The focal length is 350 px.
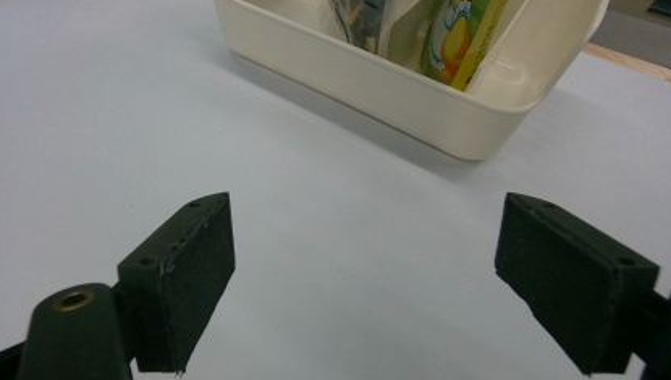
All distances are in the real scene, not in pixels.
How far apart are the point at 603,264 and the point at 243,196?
0.160 m

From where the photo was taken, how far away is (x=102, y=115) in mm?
218

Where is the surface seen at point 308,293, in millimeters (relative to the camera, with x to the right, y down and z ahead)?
(-13, 47, 160)

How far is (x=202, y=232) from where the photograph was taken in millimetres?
78

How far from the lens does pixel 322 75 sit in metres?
0.222

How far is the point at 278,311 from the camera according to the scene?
0.154m

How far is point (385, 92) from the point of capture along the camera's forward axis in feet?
0.667

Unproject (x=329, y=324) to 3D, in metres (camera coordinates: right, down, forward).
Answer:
(-0.003, 0.058, 0.153)

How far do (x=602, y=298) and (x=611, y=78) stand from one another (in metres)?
0.311

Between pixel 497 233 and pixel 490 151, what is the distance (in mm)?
49

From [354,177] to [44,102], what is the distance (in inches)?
7.97

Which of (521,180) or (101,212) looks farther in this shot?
(521,180)

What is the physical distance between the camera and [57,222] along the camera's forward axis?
17.2 cm

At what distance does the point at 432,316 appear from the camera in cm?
15.8

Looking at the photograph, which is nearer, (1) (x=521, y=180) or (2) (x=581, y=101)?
(1) (x=521, y=180)

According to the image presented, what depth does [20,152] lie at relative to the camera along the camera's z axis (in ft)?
0.642

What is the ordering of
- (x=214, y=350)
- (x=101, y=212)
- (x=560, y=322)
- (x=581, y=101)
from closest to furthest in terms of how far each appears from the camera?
(x=560, y=322)
(x=214, y=350)
(x=101, y=212)
(x=581, y=101)

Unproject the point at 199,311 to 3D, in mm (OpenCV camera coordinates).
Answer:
(-29, 26, 76)

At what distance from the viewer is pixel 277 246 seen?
0.173 metres

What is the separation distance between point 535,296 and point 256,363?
0.108 m

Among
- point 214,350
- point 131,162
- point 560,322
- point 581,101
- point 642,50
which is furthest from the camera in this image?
point 642,50

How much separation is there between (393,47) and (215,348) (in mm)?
184

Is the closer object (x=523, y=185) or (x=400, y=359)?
(x=400, y=359)
